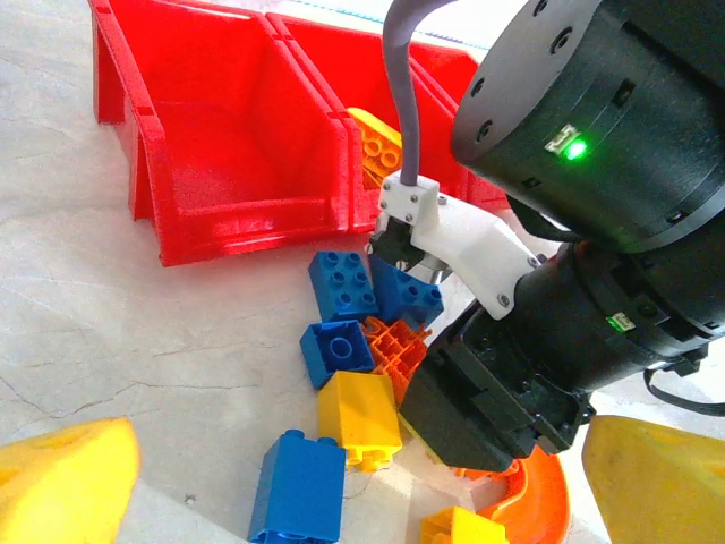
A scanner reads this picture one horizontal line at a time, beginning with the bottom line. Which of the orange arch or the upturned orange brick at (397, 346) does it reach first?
the orange arch
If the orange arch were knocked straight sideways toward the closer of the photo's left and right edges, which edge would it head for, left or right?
right
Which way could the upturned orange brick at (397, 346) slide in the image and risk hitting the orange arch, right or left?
right
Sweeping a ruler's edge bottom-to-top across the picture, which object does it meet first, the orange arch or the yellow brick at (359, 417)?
the orange arch
